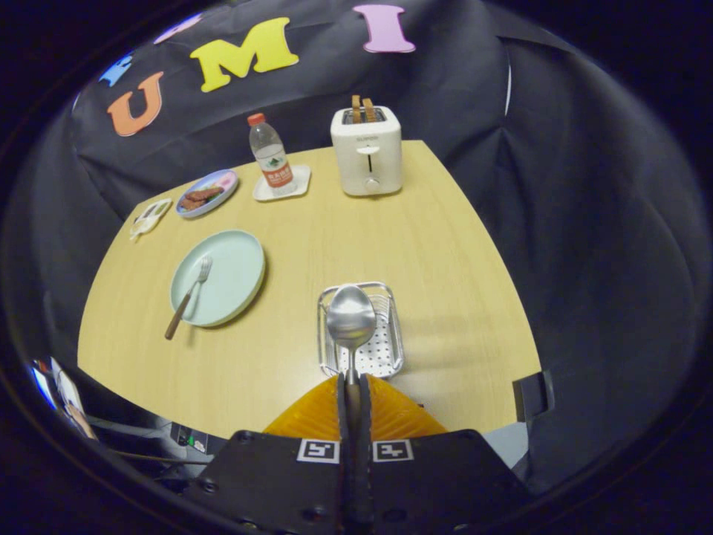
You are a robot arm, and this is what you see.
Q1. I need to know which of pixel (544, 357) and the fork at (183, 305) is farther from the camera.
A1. I think pixel (544, 357).

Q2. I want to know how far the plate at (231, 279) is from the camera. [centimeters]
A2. The plate at (231, 279) sits about 38.4 cm away.

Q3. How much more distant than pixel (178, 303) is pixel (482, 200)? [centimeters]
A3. Looks like 55.9 cm.

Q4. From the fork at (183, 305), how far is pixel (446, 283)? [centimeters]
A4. Roughly 42.8 cm in a straight line.

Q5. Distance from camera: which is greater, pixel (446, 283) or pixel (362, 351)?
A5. Pixel (446, 283), I'd say.

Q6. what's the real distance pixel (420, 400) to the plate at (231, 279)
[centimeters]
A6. Looks like 36.9 cm.

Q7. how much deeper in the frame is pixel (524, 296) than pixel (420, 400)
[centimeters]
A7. 53.6 cm.

